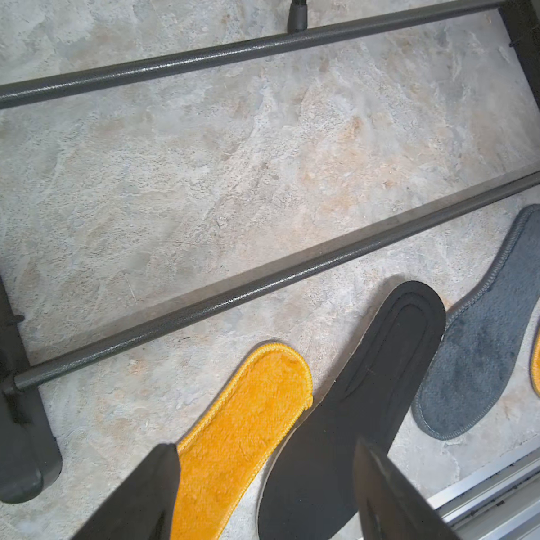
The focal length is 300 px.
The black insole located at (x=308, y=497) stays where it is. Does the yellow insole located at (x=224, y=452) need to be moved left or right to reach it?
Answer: right
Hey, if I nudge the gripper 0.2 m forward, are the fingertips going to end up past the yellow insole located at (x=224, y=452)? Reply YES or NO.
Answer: YES
